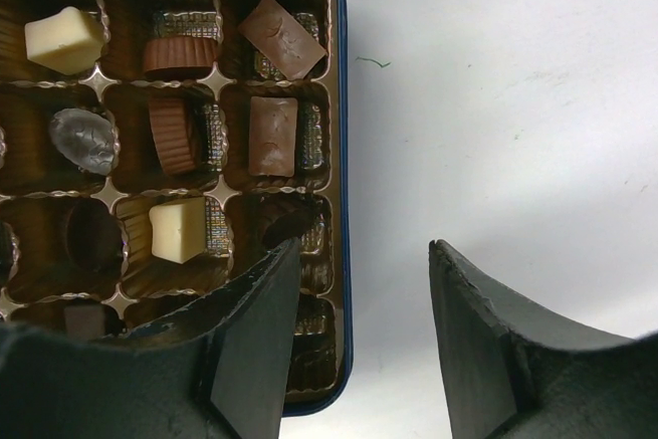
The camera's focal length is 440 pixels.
Input: How far must the end effector move forward until its tips are level with the chocolate at x=277, y=34? A rough figure will do. Reply in plain English.
Output: To be level with the chocolate at x=277, y=34, the gripper must still advance 96 millimeters.
Input: Operator check: the chocolate at x=277, y=34 left or right of TCP? Reply in plain English.
Output: To reach the chocolate at x=277, y=34, the hand has to go left.
